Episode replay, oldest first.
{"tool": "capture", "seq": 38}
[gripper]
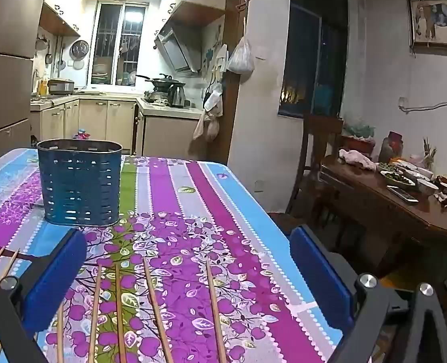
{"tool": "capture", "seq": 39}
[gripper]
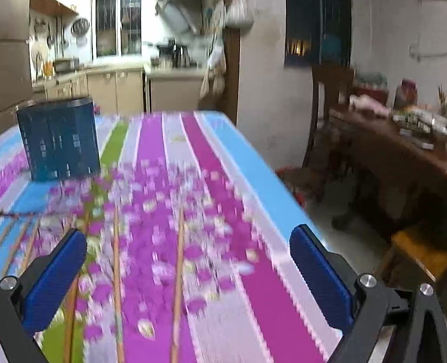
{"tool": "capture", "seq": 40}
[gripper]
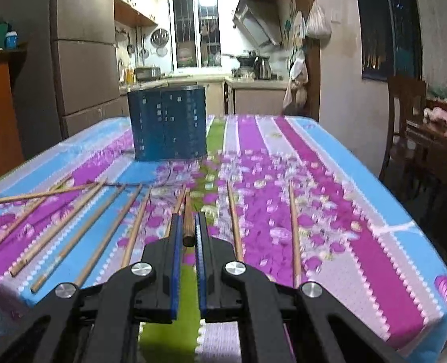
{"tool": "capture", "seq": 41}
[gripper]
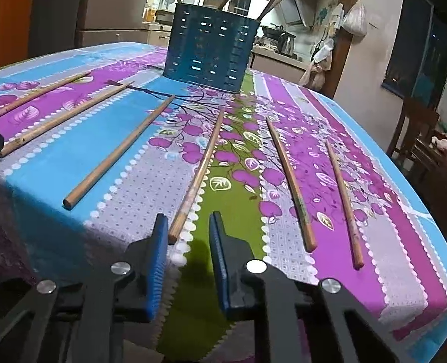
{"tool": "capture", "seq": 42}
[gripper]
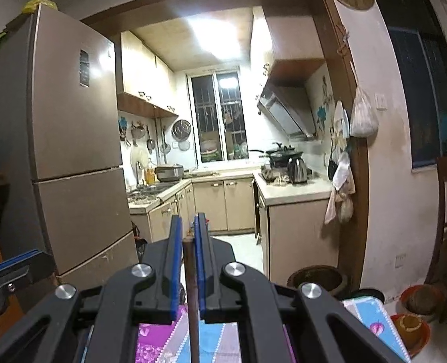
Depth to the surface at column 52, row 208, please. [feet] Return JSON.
{"result_ft": 2.3}
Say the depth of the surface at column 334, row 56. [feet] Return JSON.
{"result_ft": 4.0}
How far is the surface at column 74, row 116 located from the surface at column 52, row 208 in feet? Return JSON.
{"result_ft": 1.2}
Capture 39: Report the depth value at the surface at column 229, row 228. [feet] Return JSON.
{"result_ft": 1.1}
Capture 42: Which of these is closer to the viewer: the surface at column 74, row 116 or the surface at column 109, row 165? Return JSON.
{"result": "surface at column 74, row 116"}
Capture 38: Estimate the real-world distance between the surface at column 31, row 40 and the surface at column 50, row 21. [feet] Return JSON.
{"result_ft": 4.9}
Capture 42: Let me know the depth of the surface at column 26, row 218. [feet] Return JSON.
{"result_ft": 2.2}
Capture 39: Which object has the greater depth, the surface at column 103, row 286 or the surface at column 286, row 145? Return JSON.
{"result": "surface at column 286, row 145"}
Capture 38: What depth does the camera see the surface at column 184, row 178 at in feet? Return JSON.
{"result_ft": 2.3}
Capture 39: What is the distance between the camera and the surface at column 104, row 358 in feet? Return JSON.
{"result_ft": 0.5}
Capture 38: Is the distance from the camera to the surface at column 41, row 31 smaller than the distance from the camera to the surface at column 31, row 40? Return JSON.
{"result": false}
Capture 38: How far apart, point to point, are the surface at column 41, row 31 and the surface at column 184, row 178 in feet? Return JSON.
{"result_ft": 9.4}
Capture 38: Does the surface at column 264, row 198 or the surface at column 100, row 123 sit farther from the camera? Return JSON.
{"result": "surface at column 100, row 123"}
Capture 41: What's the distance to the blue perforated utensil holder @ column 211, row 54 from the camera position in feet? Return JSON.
{"result_ft": 1.2}
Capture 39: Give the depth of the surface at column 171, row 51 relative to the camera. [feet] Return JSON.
{"result_ft": 6.6}
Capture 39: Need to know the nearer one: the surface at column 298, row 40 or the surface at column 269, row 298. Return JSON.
{"result": "surface at column 269, row 298"}
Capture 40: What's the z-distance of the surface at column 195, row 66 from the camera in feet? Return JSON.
{"result_ft": 11.3}
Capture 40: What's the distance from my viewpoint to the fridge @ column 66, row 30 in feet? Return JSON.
{"result_ft": 2.5}
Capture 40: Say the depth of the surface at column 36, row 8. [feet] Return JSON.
{"result_ft": 2.1}
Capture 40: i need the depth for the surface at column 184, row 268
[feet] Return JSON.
{"result_ft": 0.7}
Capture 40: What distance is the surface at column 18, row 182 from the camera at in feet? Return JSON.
{"result_ft": 1.2}
